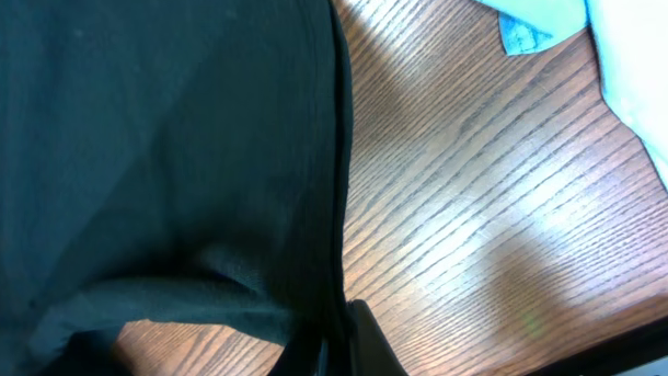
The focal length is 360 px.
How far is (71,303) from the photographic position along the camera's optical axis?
1.013ft

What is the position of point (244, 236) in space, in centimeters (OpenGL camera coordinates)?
(-6.5, -3.5, -25.9)

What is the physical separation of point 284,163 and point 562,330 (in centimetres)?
24.1

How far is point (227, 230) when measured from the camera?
0.260 metres

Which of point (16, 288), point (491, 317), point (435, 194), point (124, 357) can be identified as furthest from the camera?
point (124, 357)

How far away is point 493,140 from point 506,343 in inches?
6.68

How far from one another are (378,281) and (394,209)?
0.065m

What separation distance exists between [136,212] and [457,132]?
0.765ft

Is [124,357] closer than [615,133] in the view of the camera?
No

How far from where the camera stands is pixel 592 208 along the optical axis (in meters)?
0.221

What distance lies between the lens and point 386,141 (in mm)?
229

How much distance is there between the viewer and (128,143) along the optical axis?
241 millimetres

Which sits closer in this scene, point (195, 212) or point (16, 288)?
point (195, 212)

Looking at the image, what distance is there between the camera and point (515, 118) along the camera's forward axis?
0.683 ft

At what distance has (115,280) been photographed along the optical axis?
29.3 centimetres

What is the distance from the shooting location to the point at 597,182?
21.4cm

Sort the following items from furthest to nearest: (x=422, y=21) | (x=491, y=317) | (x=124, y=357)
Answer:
(x=124, y=357) → (x=491, y=317) → (x=422, y=21)

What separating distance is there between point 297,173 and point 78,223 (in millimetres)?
183

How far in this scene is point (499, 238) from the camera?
9.54 inches

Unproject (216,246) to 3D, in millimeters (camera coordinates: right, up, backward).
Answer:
(-88, -43, -266)

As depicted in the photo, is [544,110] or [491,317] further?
[491,317]

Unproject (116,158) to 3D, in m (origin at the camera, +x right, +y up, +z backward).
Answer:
(-0.151, 0.021, -0.247)

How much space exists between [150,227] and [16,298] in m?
0.168
